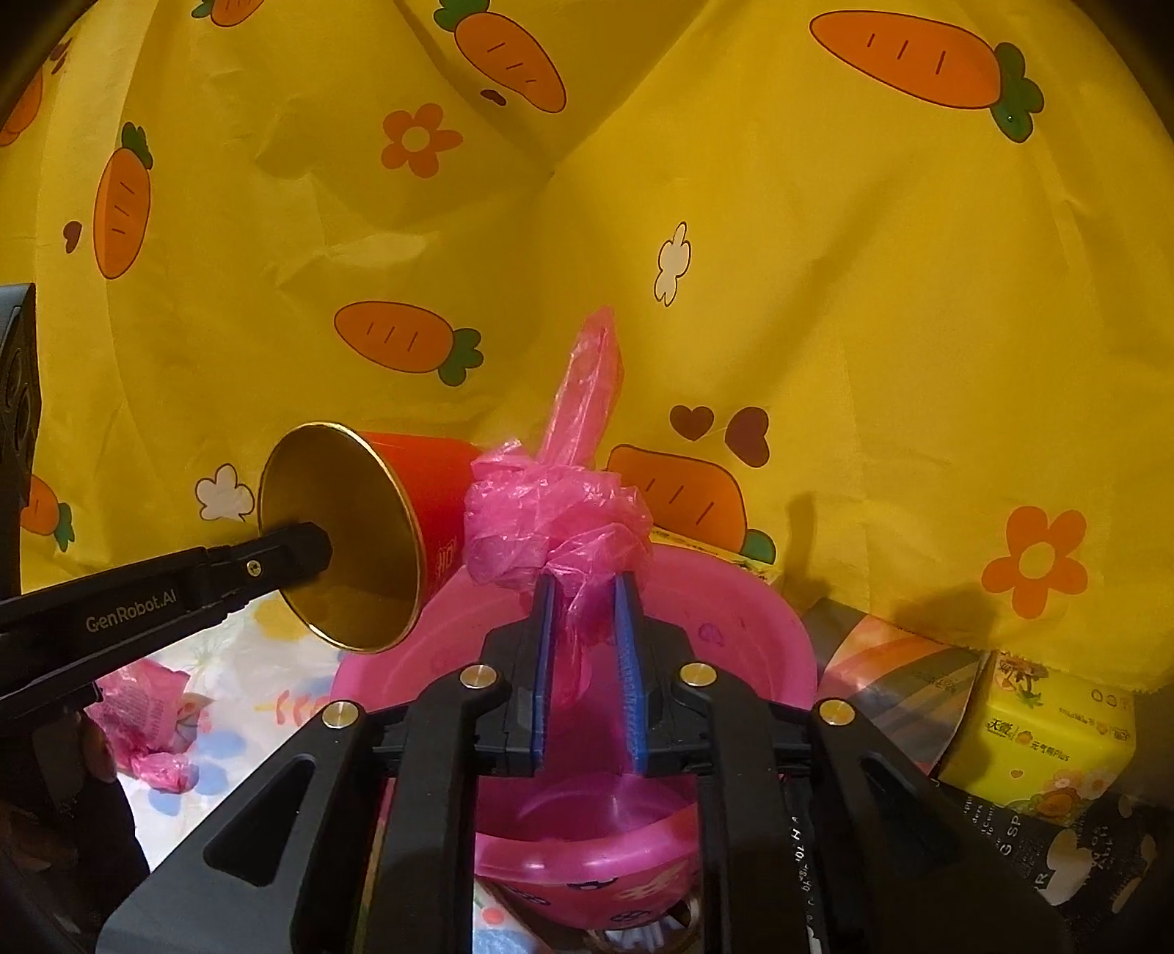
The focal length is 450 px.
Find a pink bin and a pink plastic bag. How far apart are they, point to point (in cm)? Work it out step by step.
Pink bin: pixel (588, 842), depth ≈ 11.0 cm
Pink plastic bag: pixel (536, 514), depth ≈ 12.0 cm
Gap across the image ≈ 10.7 cm
Depth gap = 12.0 - 11.0 = 1.0 cm
Total distance = √(gap across the image² + depth gap²) = √(10.7² + 1.0²) = 10.7 cm
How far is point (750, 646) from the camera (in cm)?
23.0
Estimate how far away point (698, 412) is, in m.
0.358
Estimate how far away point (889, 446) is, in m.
0.259
